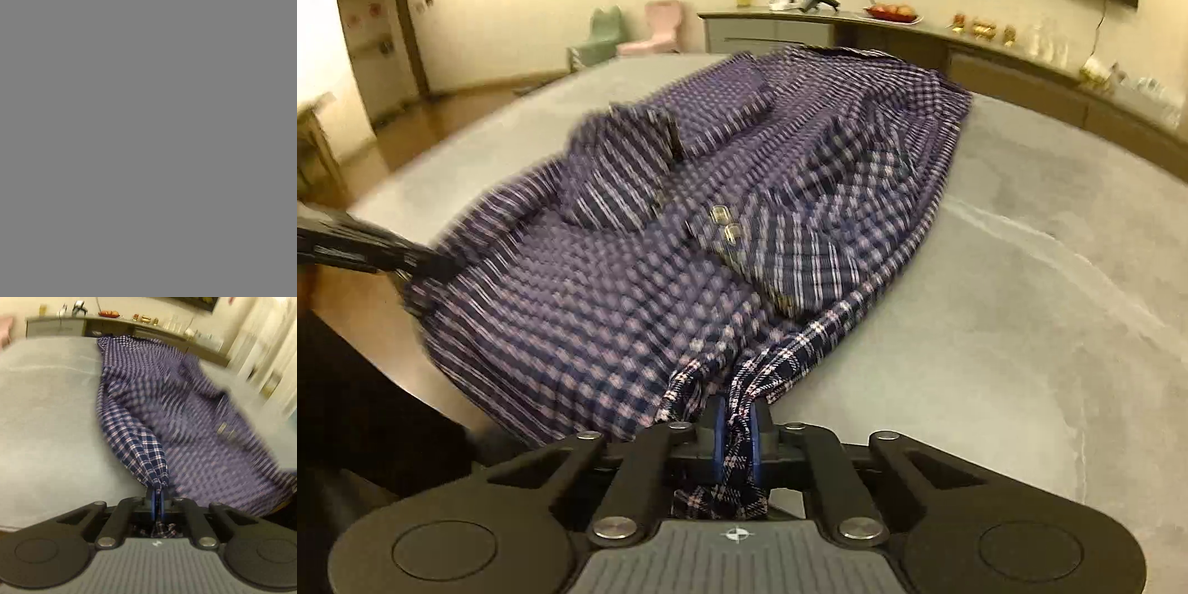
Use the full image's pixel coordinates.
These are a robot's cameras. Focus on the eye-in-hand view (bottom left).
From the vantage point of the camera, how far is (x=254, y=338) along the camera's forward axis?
1511 millimetres

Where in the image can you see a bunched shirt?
(147, 457)

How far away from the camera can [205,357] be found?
1.783 m

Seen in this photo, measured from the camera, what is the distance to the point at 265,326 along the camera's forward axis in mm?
1323

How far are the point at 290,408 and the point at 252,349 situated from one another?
2.890 feet

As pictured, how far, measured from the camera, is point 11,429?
18.7cm

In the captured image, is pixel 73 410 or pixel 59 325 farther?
pixel 59 325

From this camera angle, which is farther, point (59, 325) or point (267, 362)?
point (267, 362)

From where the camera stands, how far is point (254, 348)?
1.585m

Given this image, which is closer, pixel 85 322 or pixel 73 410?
pixel 73 410

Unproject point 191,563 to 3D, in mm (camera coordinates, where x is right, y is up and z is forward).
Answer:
(16, -44, 51)

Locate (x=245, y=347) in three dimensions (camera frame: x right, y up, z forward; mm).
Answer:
(1250, 1301, 1675)

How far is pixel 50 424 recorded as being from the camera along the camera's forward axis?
0.221m

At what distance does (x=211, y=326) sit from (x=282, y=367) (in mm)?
1084

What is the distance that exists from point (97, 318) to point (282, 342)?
226.5 centimetres

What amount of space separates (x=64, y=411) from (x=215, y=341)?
2.366 metres

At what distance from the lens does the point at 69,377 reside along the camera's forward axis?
12.77 inches

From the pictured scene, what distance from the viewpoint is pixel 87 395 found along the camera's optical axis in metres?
0.292
